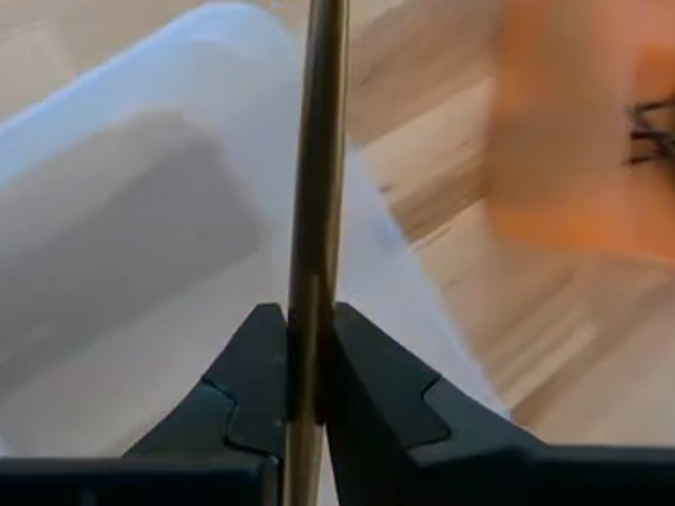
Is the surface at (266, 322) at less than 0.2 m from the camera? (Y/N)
Y
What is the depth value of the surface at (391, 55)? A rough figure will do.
about 0.25 m
